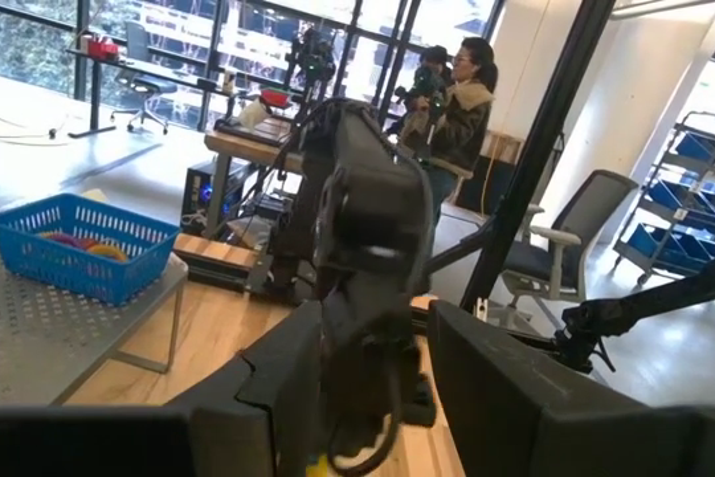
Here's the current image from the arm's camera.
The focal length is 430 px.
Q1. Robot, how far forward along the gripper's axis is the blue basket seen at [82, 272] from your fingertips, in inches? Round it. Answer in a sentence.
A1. The remaining forward travel before the fingers are even with the blue basket seen at [82, 272] is 11 inches.

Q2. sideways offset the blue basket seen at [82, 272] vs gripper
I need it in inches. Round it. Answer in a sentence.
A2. Lining my fingers up with the blue basket seen at [82, 272] takes a sideways move of 10 inches left.

